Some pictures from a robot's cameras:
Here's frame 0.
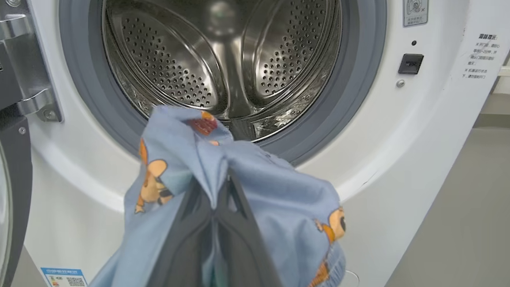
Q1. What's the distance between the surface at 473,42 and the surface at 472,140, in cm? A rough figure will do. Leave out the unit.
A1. 100

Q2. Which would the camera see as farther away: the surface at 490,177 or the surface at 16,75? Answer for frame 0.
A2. surface at 490,177

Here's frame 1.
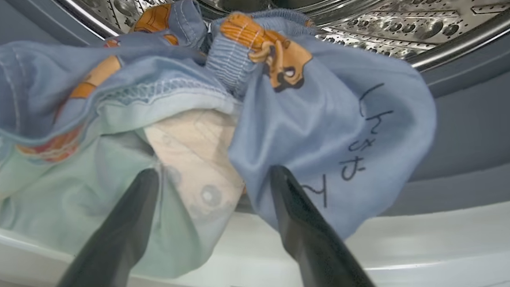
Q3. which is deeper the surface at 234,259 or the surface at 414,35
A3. surface at 414,35

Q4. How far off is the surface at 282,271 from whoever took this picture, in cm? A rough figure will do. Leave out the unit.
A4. 20

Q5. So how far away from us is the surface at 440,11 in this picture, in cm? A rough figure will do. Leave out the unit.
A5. 32

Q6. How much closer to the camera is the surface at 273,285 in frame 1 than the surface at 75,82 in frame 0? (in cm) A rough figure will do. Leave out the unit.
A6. 10

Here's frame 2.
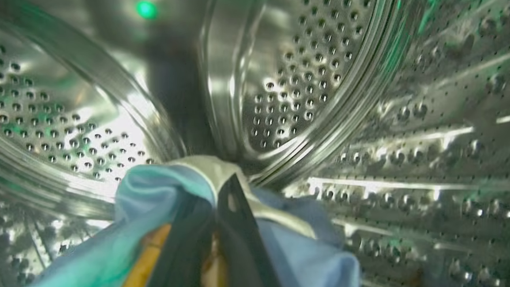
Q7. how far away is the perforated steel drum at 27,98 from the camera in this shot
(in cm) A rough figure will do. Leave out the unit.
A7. 27

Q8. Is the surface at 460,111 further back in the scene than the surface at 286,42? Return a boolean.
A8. False

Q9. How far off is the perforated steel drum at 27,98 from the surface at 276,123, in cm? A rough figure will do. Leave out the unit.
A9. 28

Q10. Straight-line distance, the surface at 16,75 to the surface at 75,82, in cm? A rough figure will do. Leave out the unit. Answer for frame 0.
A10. 6

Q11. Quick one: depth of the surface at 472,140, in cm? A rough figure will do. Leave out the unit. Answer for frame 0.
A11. 111

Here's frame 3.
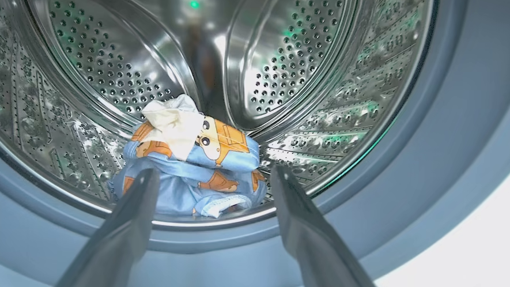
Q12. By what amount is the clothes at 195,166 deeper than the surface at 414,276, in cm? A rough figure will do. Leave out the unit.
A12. 5

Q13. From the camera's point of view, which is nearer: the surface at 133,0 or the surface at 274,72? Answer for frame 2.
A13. surface at 133,0

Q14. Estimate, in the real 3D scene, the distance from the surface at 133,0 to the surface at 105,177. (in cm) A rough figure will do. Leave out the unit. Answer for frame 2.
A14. 21

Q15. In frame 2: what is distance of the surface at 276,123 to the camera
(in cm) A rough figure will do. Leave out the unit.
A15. 36

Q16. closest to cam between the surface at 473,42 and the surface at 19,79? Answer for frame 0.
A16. surface at 19,79

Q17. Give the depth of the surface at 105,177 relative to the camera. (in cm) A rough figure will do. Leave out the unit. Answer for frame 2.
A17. 34

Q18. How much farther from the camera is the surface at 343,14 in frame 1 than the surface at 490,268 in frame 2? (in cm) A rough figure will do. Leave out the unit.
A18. 21

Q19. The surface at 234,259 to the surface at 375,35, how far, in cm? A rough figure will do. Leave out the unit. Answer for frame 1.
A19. 31

